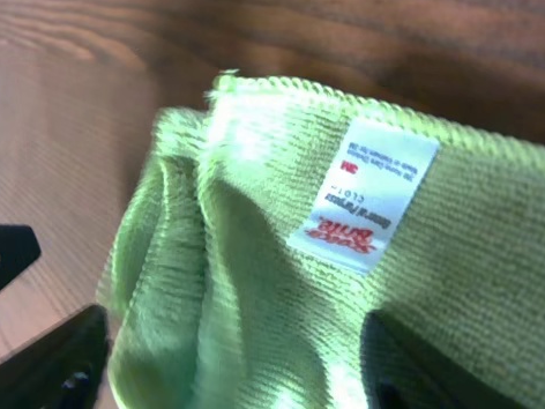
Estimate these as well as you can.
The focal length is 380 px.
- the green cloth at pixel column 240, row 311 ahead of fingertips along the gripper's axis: 0.7 inches
